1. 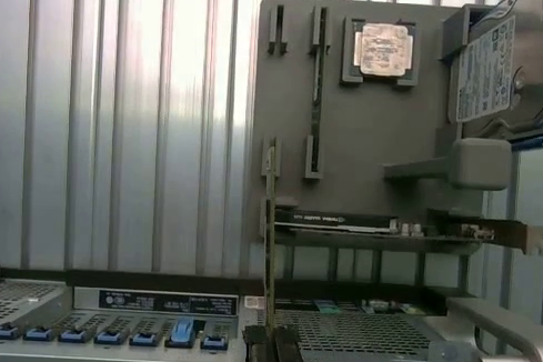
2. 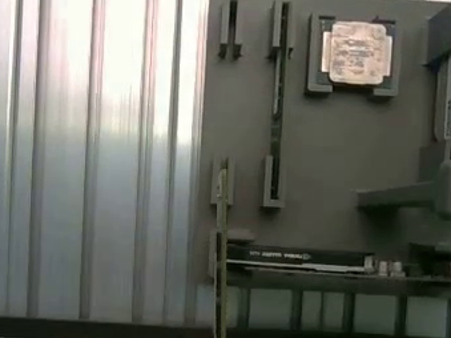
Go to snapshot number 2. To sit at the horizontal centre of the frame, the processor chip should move left.
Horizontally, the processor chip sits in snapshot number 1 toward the right.
